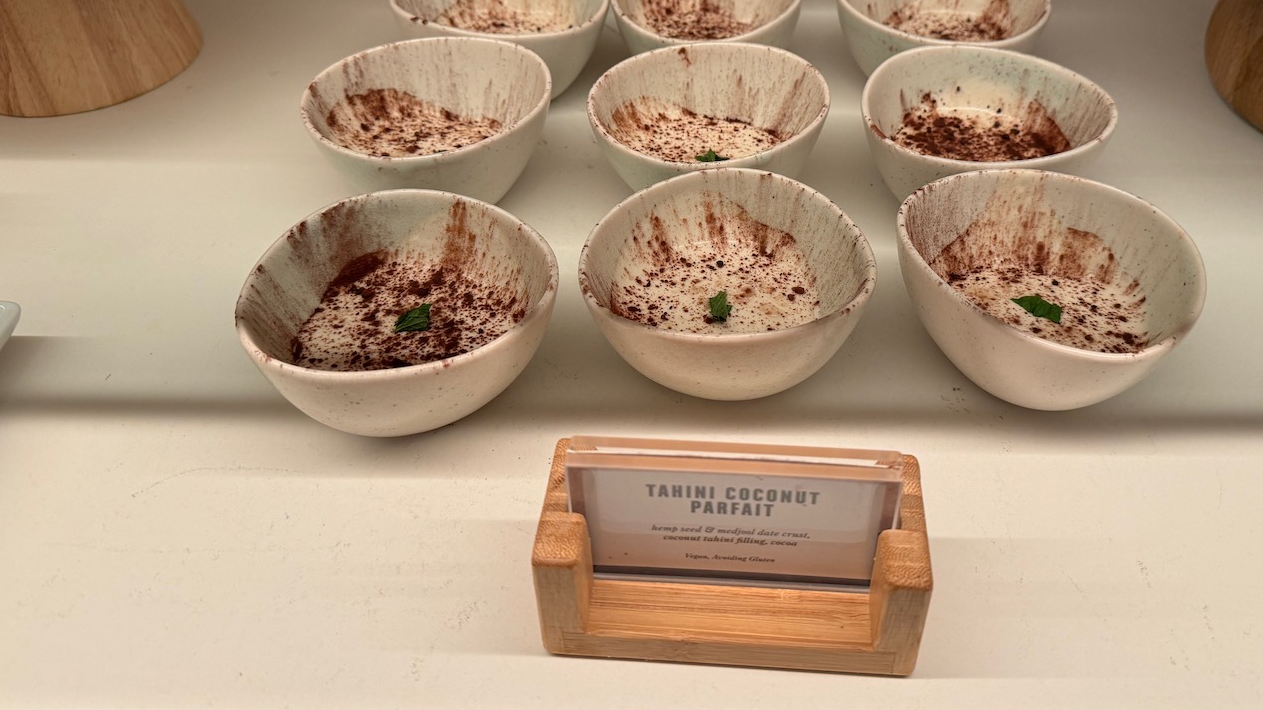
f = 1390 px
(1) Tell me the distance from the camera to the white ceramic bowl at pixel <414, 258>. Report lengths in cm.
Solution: 49.5
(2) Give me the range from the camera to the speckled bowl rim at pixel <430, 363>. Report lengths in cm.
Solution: 41.1
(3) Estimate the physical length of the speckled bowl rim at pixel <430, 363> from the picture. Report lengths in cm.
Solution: 10.0
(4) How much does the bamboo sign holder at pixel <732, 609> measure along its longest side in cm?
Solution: 11.0
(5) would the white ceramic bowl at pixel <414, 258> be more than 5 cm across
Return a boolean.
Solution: true
